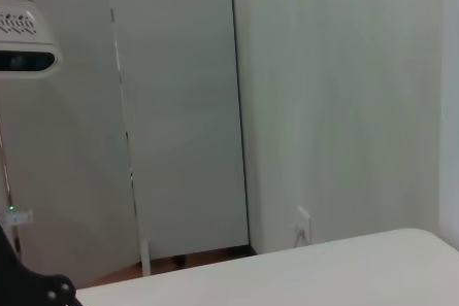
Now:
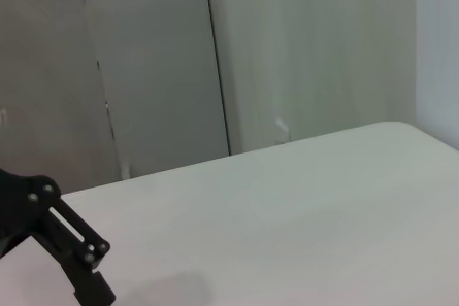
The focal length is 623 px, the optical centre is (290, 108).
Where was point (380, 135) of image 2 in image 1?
[399, 242]
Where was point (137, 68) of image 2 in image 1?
[165, 145]
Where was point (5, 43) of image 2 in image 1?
[41, 115]
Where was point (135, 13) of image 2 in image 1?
[167, 92]
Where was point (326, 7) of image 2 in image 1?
[352, 102]
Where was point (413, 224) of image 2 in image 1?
out of view
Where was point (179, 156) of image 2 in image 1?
[199, 234]
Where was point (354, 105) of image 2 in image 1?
[375, 200]
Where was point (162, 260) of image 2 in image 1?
out of view
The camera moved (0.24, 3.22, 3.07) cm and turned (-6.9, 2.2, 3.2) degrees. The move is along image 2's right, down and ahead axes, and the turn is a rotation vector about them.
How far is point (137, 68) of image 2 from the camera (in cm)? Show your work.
Same point in image 1: (165, 145)
Lens distortion: small
Corrected for the turn = (165, 145) rotated by (6.9, -2.2, -3.2) degrees = (140, 78)
Parallax in y = 78 - 68 = 10 px
Pixels from centre = 78 - 108 = -30 px
Depth = (focal length · move down - pixels from centre · move ahead) / parallax = (623 · 3.22 - (-30) · 3.07) / 10 = (2006.06 - (-92.1)) / 10 = 2098.16 / 10 = 209.8 cm
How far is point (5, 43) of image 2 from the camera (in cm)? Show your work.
Same point in image 1: (41, 115)
Lens distortion: small
Corrected for the turn = (41, 115) rotated by (6.9, -2.2, -3.2) degrees = (10, 54)
Parallax in y = 54 - 43 = 11 px
Pixels from centre = 54 - 108 = -54 px
Depth = (focal length · move down - pixels from centre · move ahead) / parallax = (623 · 3.22 - (-54) · 3.07) / 11 = (2006.06 - (-165.78)) / 11 = 2171.84 / 11 = 197.4 cm
